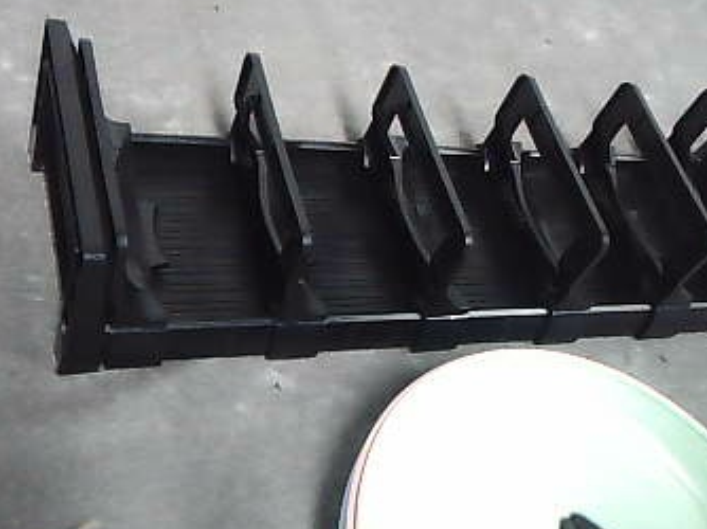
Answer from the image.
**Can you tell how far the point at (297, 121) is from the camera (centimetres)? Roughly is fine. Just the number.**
52

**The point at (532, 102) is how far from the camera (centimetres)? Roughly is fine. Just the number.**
48

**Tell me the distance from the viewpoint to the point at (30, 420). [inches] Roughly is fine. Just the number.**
14

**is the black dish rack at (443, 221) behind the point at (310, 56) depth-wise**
nope

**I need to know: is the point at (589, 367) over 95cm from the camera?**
nope

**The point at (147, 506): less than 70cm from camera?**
yep

